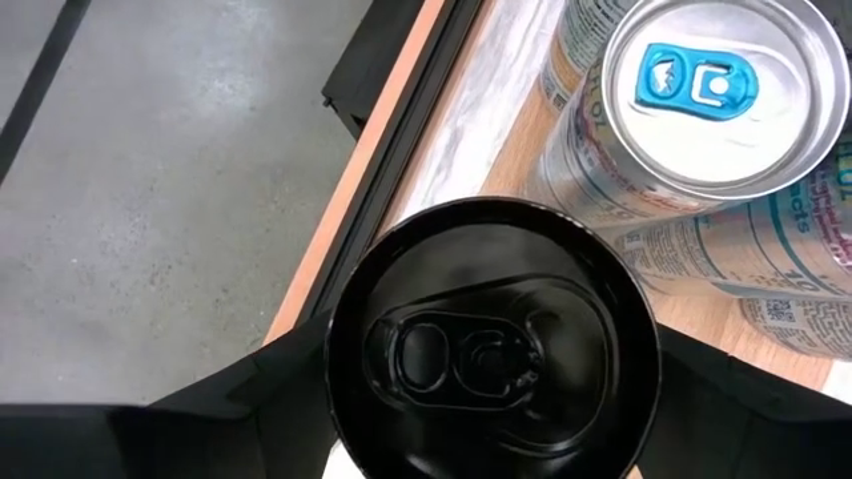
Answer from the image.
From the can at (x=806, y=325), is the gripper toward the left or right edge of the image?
Left.
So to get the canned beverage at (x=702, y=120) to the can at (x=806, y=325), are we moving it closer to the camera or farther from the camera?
Farther.
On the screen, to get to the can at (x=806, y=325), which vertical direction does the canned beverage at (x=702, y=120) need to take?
Down.
